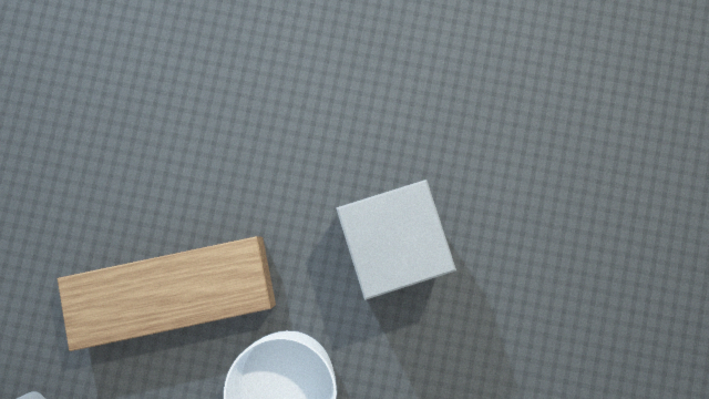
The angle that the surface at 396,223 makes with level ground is 0 deg.
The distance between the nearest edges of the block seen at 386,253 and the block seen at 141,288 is 2.1 in.
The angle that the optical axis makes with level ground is 85 deg.
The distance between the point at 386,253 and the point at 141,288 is 6.2 in.
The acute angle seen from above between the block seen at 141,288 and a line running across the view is 12 deg.
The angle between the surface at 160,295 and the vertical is 90 deg.
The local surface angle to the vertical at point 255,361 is 90 deg.
